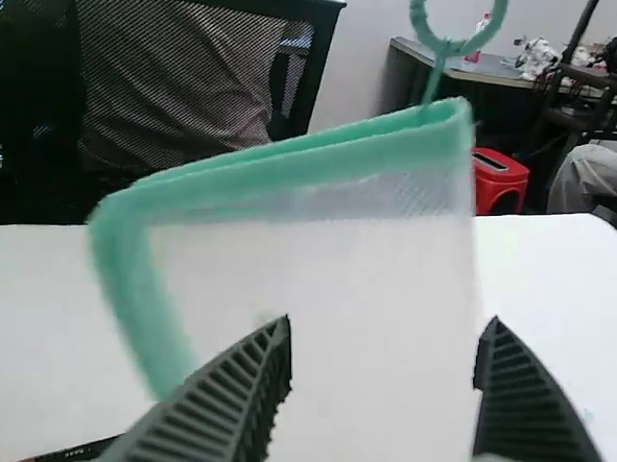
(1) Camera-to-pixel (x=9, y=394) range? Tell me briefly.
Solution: Around 305 millimetres.
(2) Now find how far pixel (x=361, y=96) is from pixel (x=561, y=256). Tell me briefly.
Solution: 1865 millimetres or so.
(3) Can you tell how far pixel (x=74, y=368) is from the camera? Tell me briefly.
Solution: The depth is 331 millimetres.
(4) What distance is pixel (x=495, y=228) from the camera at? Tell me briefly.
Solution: The depth is 633 millimetres.
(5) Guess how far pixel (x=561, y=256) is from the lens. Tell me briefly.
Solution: I'd estimate 592 millimetres.
